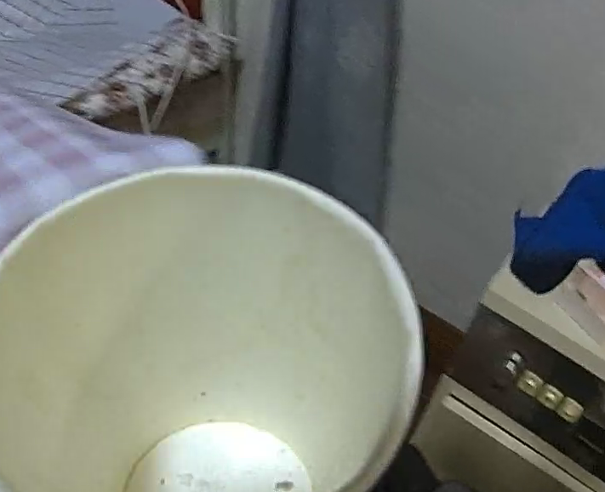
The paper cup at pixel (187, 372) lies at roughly 0.12 metres from the camera.
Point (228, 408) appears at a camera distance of 0.13 metres.
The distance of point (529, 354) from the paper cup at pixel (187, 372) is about 0.60 metres.
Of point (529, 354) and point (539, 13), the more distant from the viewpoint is point (539, 13).
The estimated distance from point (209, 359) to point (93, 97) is 0.91 metres.
